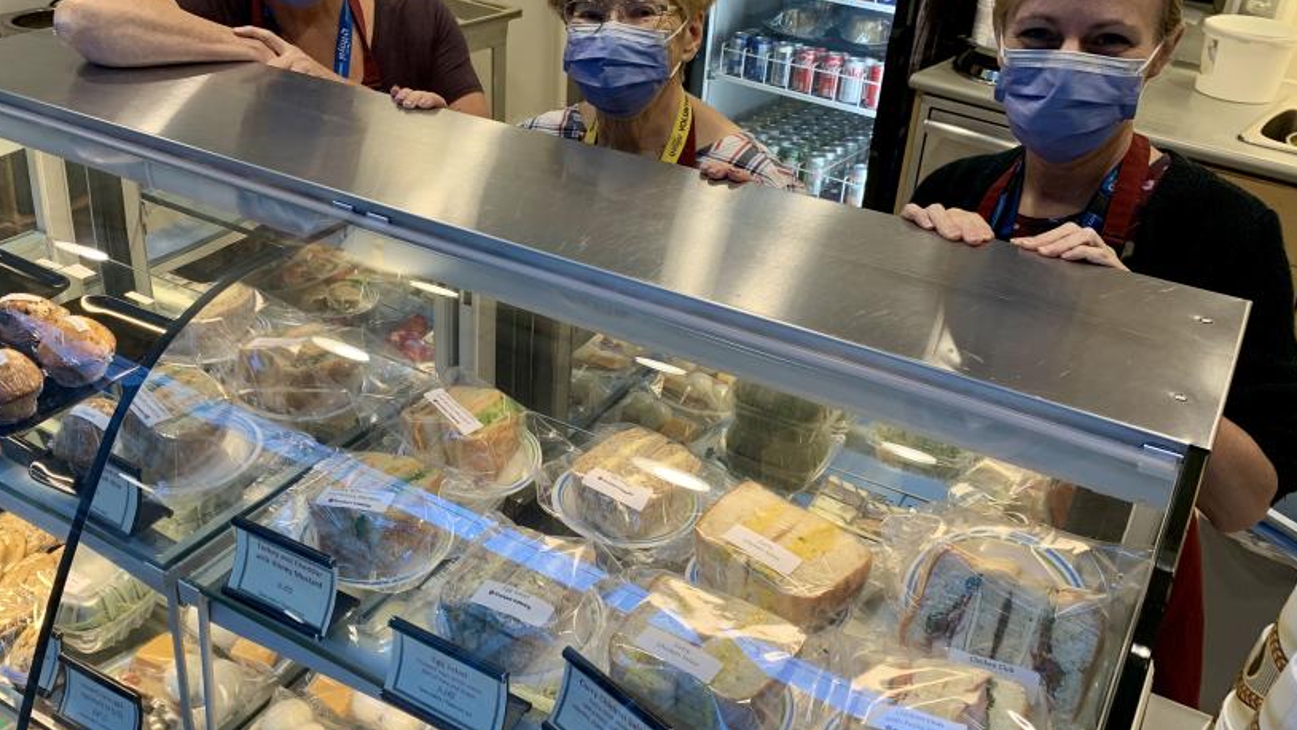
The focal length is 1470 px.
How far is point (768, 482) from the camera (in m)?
1.20
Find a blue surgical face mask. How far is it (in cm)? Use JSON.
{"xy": [1068, 99], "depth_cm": 145.2}
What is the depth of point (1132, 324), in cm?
111.4
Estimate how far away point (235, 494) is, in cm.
124.5
